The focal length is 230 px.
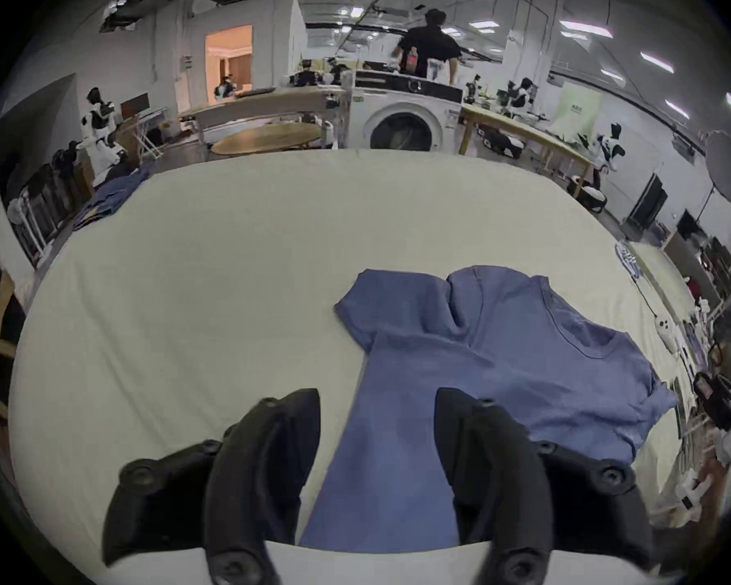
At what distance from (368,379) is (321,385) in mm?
45

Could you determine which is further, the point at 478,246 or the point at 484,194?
the point at 484,194

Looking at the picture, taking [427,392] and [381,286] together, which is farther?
[381,286]

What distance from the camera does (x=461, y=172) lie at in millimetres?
619

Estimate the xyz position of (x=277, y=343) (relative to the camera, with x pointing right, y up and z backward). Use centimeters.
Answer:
(-9.2, -5.3, -22.9)

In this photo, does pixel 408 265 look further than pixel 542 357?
Yes

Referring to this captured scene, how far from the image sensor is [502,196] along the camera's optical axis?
54.1 cm

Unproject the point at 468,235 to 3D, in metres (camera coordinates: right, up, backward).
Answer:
(0.186, 0.102, -0.386)

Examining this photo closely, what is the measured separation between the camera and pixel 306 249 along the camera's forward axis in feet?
1.065

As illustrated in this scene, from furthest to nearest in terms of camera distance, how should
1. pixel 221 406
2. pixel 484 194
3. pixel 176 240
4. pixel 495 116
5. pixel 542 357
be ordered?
pixel 495 116, pixel 484 194, pixel 176 240, pixel 542 357, pixel 221 406

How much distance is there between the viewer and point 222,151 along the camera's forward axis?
103.2 cm

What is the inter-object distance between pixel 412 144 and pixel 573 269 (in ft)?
3.519

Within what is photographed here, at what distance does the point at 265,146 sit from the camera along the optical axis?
3.456ft

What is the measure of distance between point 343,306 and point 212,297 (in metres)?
0.172

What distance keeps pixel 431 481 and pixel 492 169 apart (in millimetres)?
926

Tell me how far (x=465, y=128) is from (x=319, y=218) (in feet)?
4.204

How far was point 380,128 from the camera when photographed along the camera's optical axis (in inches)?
38.94

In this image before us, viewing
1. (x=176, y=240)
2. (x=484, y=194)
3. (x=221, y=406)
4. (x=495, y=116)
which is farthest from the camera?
(x=495, y=116)

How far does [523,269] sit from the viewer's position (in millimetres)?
344

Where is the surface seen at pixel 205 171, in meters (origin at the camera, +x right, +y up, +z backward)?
(-0.472, 0.350, -0.520)

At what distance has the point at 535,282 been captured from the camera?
29.2 centimetres

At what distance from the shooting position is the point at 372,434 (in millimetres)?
172

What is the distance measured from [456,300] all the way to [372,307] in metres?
0.096
